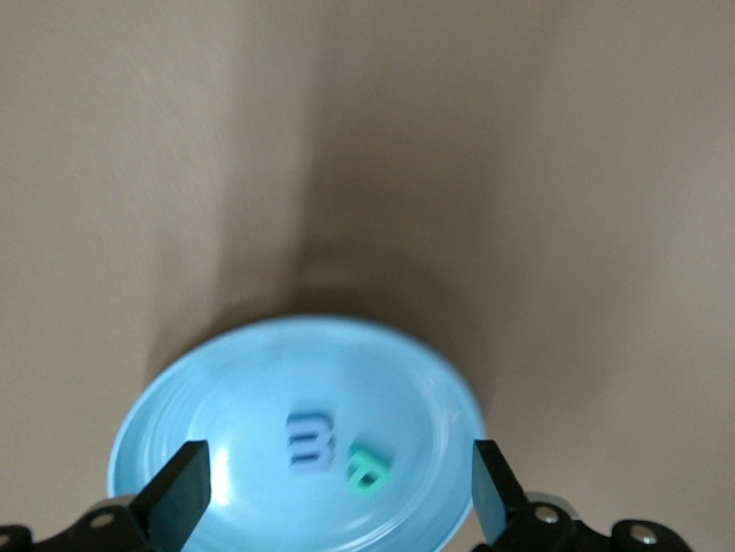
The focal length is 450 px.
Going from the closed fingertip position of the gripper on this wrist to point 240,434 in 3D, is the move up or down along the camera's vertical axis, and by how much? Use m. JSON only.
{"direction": "down", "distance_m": 0.022}

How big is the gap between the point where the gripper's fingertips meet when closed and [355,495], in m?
0.123

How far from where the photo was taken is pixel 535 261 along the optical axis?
0.788 feet

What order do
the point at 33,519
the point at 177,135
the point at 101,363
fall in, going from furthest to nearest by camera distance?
the point at 33,519 → the point at 101,363 → the point at 177,135

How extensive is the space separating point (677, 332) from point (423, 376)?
16.5cm

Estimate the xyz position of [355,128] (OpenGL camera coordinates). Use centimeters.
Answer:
(-0.7, 7.0, -20.4)

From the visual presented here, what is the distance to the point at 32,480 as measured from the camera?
0.238m

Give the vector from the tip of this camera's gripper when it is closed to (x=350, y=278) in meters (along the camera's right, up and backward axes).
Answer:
(0.000, 0.063, -0.063)

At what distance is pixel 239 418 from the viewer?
0.787ft

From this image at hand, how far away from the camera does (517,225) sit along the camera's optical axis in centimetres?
23.2

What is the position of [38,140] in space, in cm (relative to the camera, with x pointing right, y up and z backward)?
(-14.1, 5.9, -18.6)

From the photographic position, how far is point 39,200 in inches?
7.64

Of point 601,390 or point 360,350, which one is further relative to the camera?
point 601,390

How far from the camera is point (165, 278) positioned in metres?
0.213

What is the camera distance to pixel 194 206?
205 millimetres

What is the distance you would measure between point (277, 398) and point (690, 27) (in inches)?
10.87

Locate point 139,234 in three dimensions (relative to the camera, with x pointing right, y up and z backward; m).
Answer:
(-0.107, 0.022, -0.205)

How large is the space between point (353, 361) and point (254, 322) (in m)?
0.055

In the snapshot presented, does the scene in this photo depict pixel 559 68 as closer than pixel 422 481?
Yes

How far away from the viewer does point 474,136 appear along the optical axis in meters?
0.214

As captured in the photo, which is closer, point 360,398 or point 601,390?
point 360,398

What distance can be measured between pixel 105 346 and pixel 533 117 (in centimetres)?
23.9

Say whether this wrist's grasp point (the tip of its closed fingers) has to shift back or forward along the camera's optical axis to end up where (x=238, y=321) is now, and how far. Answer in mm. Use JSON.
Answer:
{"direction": "forward", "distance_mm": 61}

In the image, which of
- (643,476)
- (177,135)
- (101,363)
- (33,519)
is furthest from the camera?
(643,476)

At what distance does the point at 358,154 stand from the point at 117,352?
6.08 inches

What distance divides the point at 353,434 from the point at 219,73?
195mm

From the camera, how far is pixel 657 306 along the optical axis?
0.860 feet
